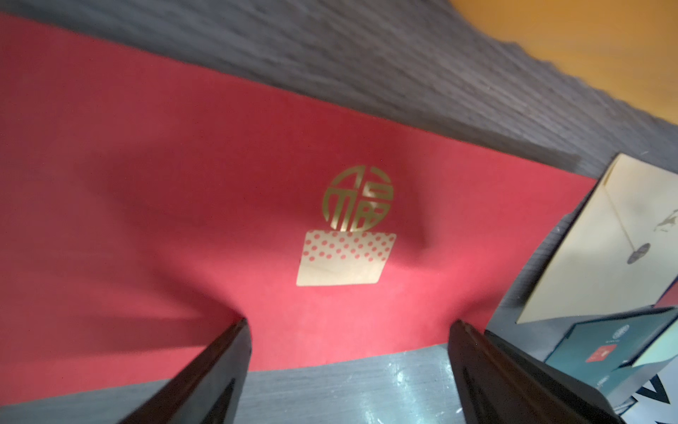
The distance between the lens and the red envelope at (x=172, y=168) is 6.0 cm.
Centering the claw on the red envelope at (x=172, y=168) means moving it 4.3 cm left and 6.9 cm up.
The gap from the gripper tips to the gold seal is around 6.0 cm.
